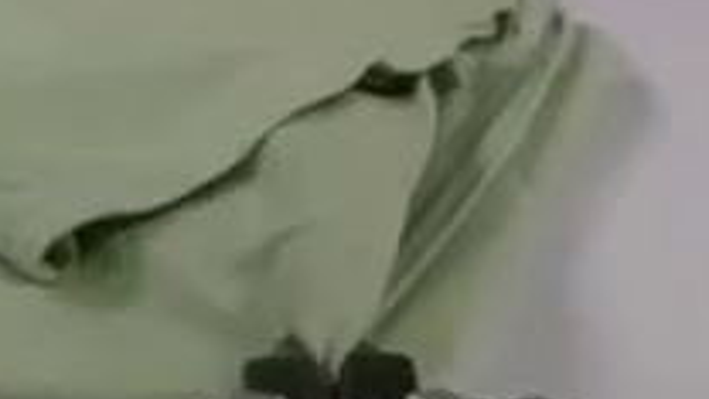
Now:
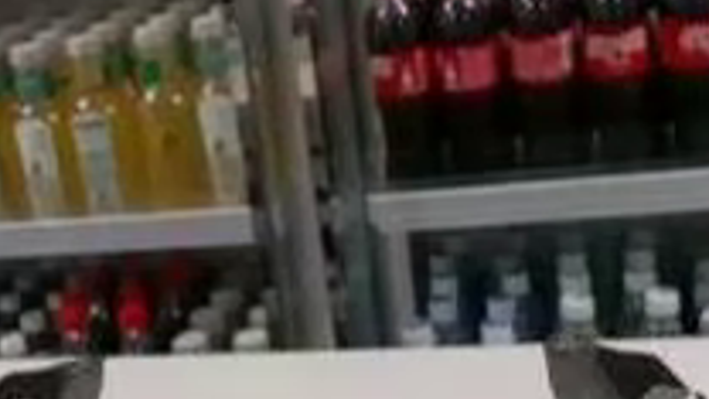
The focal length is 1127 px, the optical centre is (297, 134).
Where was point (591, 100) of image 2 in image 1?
out of view
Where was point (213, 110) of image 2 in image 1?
out of view
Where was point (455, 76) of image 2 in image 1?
out of view
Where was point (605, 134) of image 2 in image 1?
out of view
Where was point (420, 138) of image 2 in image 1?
out of view
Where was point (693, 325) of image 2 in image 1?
out of view
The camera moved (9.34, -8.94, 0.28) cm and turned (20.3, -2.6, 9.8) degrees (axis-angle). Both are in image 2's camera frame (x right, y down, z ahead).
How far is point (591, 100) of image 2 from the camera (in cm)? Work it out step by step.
Same point in image 1: out of view, so can't triangulate
Depth by eye ≈ 109.9 cm
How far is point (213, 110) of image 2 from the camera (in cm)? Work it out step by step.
Same point in image 1: out of view, so can't triangulate
Depth by eye ≈ 118.1 cm
